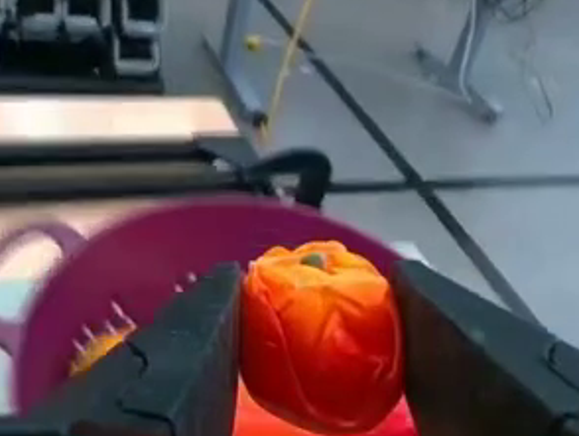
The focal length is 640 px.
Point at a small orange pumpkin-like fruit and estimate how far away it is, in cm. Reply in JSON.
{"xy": [320, 324], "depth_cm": 9.1}
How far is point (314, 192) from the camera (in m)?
0.657
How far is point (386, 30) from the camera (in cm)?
350.3
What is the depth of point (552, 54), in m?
3.684
